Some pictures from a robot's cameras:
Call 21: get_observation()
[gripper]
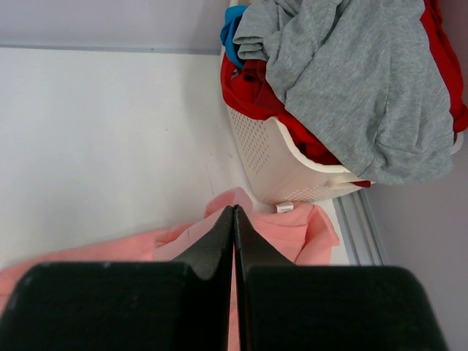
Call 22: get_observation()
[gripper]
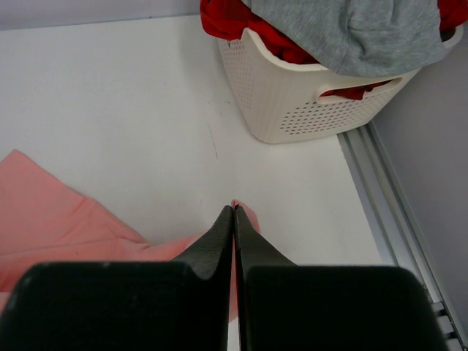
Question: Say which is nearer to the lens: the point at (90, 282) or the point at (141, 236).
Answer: It looks like the point at (90, 282) is nearer.

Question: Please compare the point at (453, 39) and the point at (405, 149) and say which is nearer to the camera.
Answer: Looks like the point at (453, 39).

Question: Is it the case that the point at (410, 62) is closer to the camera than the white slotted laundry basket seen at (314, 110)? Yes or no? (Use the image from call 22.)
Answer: yes

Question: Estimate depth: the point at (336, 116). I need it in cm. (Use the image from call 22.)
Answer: Around 41.9 centimetres.

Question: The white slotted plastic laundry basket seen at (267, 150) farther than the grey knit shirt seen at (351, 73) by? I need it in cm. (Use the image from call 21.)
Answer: 9.8 centimetres.

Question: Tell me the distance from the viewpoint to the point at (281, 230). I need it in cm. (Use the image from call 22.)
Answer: It's roughly 42.8 centimetres from the lens.

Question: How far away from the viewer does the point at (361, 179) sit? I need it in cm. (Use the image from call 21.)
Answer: Around 34.9 centimetres.

